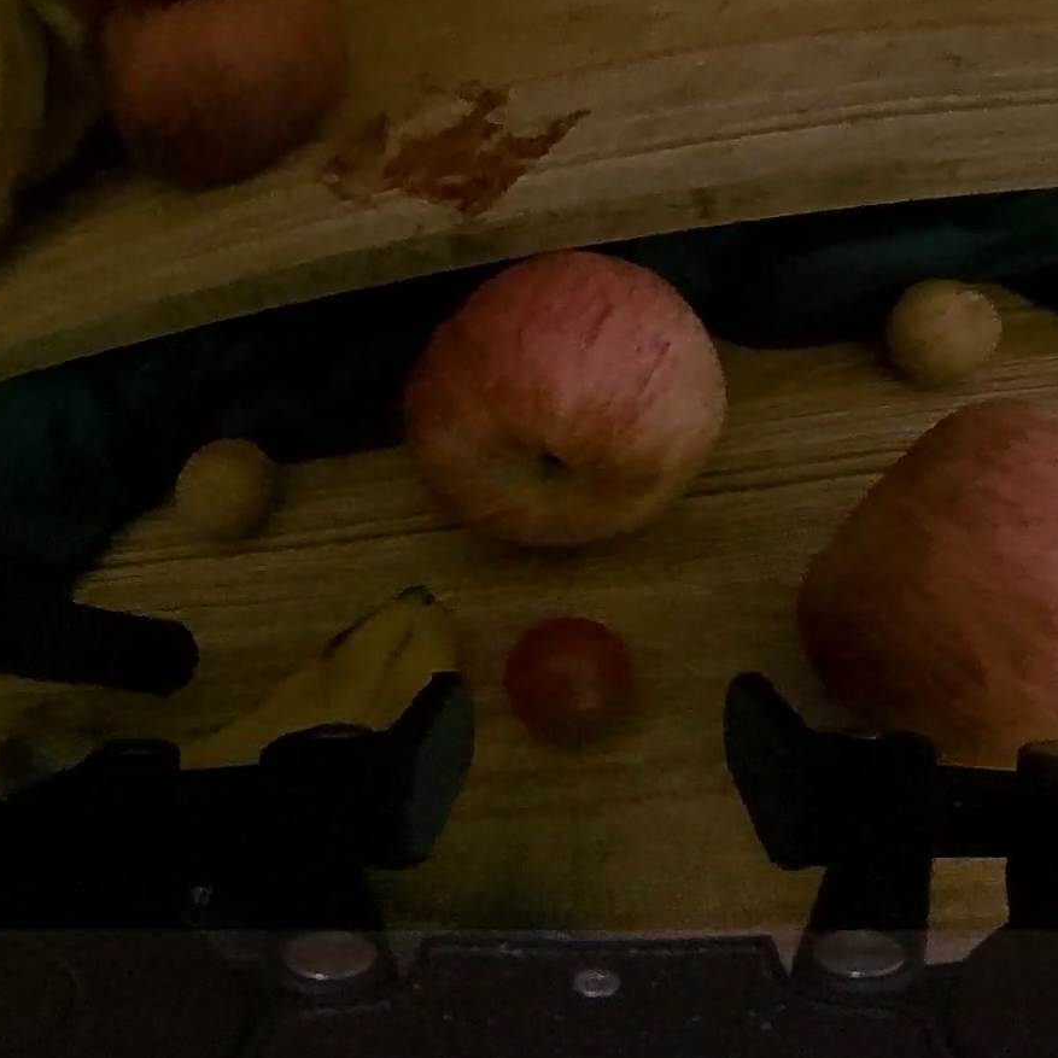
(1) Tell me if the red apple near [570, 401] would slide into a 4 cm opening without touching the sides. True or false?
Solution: false
